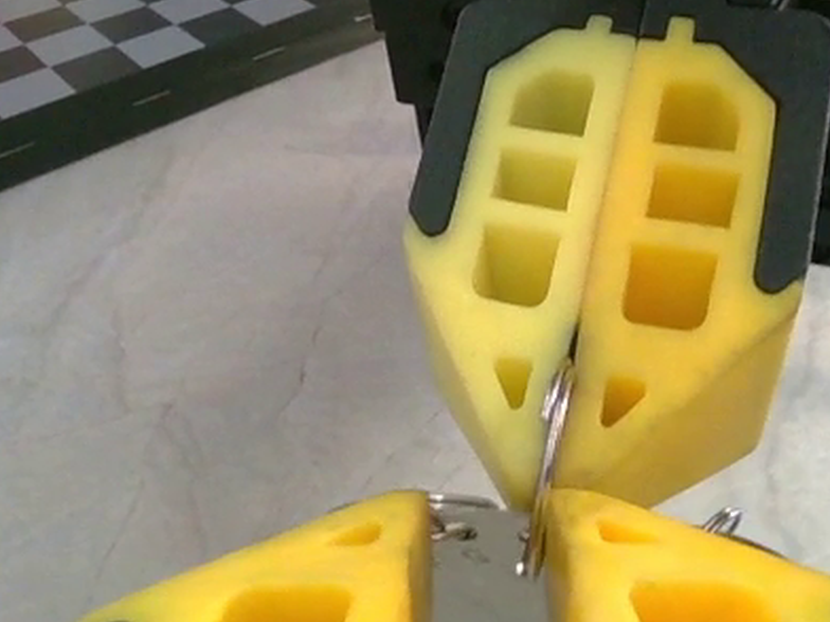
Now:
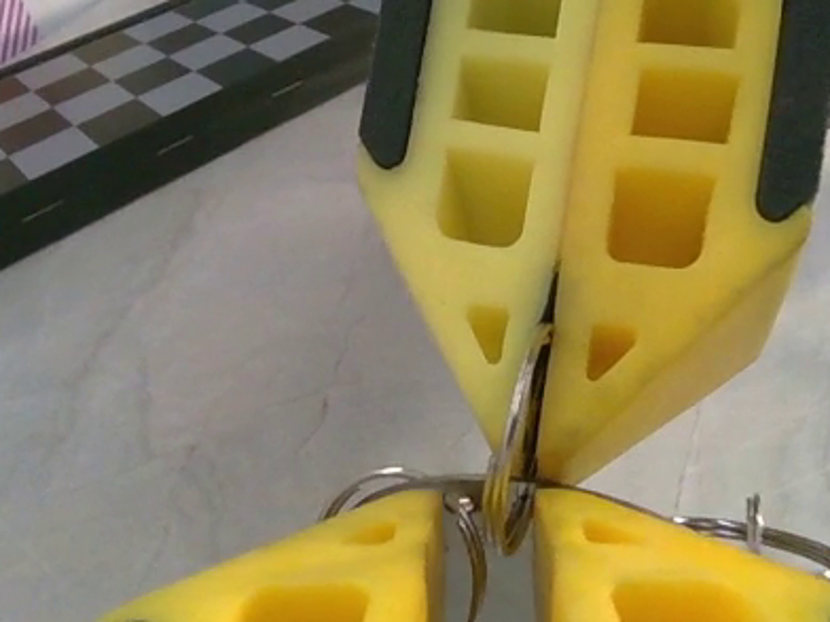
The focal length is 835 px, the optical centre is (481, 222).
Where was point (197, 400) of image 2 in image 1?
[173, 359]
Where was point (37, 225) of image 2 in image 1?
[4, 165]
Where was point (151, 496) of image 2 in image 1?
[126, 449]
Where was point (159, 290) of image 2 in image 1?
[132, 245]
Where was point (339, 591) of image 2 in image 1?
on the gripper
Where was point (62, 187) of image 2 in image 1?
[35, 129]
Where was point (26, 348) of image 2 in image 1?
out of view
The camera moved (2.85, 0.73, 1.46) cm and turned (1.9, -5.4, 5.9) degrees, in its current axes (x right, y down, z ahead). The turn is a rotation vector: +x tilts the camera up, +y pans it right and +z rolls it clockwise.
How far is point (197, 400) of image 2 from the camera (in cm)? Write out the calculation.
Match in image 1: (173, 359)
Lens distortion: small
Corrected for the turn = (173, 359) rotated by (-1.9, 5.4, -5.9) degrees = (274, 410)
Disparity in x = 274 - 197 = 77 px
Pixels from centre = 274 - 481 = -207 px
Depth = (focal length * move right - pixels from centre * move ahead) / disparity = (835 * 2.85 - (-207) * 1.46) / 77 = (2379.75 - (-302.22)) / 77 = 2681.97 / 77 = 34.8 cm
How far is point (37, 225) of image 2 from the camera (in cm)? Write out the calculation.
Match in image 1: (4, 165)
Lens distortion: small
Corrected for the turn = (4, 165) rotated by (-1.9, 5.4, -5.9) degrees = (102, 238)
Disparity in x = 102 - 37 = 65 px
Pixels from centre = 102 - 481 = -379 px
Depth = (focal length * move right - pixels from centre * move ahead) / disparity = (835 * 2.85 - (-379) * 1.46) / 65 = (2379.75 - (-553.34)) / 65 = 2933.09 / 65 = 45.1 cm
